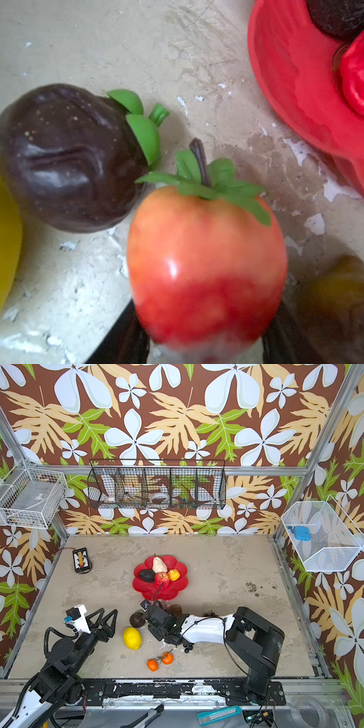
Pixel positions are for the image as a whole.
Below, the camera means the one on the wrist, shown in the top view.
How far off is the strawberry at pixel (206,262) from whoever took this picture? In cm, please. 6.0 centimeters.
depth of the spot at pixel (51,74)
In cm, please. 14.0 centimeters.
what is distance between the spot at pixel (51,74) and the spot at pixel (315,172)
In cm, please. 18.8 centimeters.
